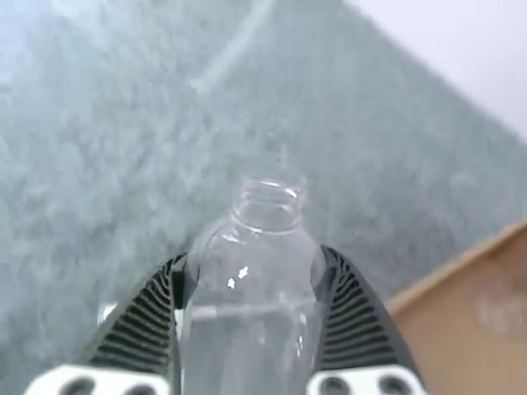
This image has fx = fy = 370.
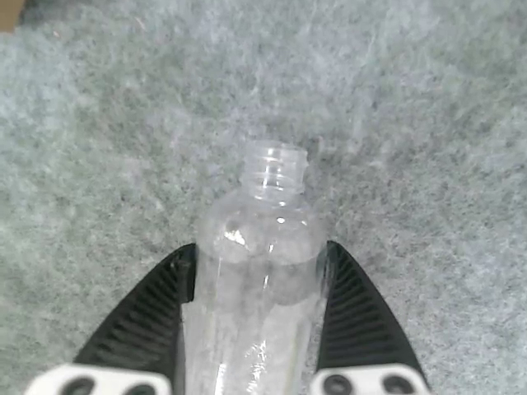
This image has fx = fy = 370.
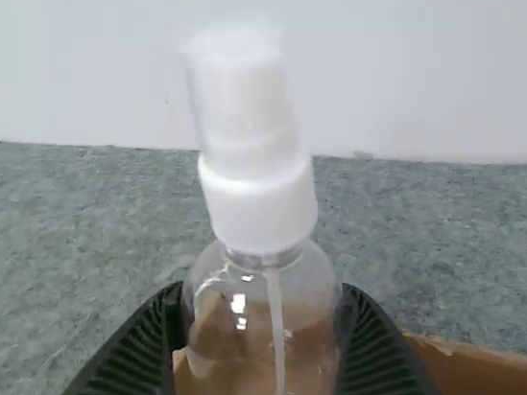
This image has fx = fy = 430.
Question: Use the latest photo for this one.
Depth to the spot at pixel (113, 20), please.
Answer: 11.9 in.

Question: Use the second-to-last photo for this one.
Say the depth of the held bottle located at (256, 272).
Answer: 5.2 in.

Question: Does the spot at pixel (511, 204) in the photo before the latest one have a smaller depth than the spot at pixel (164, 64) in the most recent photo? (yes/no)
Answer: Yes.

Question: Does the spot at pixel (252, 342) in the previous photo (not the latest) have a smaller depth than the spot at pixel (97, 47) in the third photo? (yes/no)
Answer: Yes.

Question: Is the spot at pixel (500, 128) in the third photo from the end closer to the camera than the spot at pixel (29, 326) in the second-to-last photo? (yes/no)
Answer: No.

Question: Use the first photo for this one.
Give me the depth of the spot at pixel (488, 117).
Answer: 17.8 in.

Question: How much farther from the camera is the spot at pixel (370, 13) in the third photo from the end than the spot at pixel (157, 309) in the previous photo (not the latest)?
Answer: 15.2 in.

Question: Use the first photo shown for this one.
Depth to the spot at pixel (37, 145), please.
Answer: 9.6 in.

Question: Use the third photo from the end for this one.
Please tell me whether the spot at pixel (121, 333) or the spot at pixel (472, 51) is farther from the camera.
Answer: The spot at pixel (472, 51).

